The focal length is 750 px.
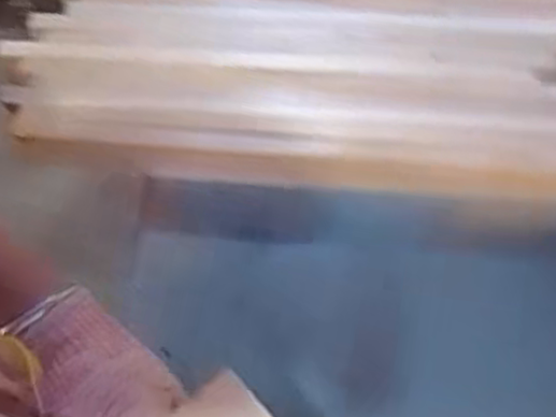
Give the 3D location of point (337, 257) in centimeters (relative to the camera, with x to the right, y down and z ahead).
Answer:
(5.1, 4.2, 64.8)

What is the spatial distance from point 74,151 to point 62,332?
283 mm

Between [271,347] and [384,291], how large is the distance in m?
0.105

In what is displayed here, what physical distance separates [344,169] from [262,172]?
74mm

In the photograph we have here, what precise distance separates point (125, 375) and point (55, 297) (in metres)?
0.065

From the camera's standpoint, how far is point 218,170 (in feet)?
2.228

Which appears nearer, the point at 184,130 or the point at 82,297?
the point at 82,297

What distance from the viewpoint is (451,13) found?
727 mm

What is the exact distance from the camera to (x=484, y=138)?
643mm

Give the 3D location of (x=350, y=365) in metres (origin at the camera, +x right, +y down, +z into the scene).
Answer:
(0.057, 0.124, 0.591)

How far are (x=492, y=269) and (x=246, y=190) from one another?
22.8 cm

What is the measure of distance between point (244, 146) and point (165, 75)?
12.2 cm

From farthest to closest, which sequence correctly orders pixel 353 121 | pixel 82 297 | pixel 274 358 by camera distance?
pixel 353 121 → pixel 274 358 → pixel 82 297

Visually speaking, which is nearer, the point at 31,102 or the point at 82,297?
the point at 82,297

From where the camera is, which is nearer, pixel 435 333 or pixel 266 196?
pixel 435 333

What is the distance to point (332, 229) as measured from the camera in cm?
66.1

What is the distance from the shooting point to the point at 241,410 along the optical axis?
403 mm

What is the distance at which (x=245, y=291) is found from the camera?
0.633 meters

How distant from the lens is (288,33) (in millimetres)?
719

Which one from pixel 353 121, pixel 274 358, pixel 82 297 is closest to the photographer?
pixel 82 297

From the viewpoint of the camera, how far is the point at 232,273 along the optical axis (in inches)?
25.28

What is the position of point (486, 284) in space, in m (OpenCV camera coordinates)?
(0.174, 0.063, 0.623)

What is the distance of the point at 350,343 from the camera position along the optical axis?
602mm
